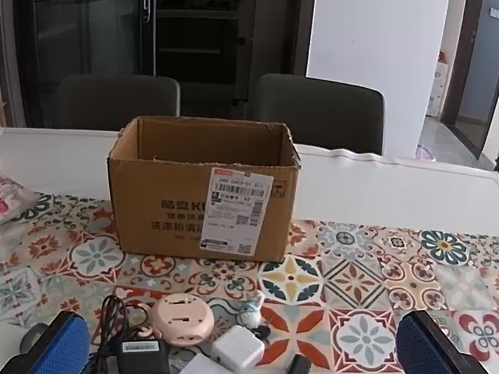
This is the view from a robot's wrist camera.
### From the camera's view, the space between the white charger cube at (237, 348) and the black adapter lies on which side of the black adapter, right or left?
right

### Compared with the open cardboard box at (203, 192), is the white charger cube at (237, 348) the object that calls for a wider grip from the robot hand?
no

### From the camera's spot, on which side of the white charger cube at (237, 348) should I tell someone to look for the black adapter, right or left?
left

